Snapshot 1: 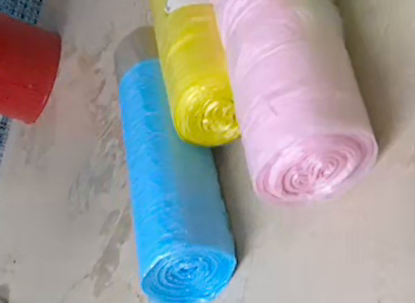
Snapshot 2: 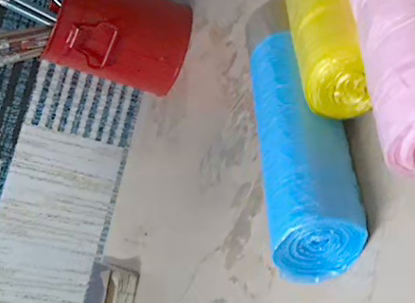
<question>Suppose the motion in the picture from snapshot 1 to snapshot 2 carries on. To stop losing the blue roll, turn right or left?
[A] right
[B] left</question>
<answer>A</answer>
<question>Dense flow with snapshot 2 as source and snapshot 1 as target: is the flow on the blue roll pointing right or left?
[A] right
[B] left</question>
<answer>B</answer>
